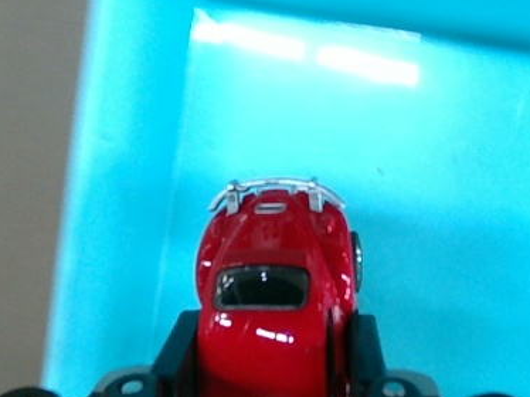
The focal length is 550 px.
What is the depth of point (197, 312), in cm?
15.8
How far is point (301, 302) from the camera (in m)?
0.134
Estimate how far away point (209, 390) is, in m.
0.136
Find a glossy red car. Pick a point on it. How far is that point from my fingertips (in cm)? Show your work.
Where the fingertips would meet: pixel (280, 346), depth ≈ 16.4 cm
Glossy red car: pixel (274, 343), depth ≈ 13.0 cm
Ahead = object depth - fingertip depth = 13.0 - 16.4 = -3.4 cm
Right of the fingertips ≈ 0.1 cm
Down from the fingertips ≈ -1.3 cm
Total distance = √(ahead² + right² + down²) = √((-3.4)² + 0.1² + (-1.3)²) = 3.6 cm
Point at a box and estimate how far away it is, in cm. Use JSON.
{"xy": [483, 230], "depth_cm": 29.5}
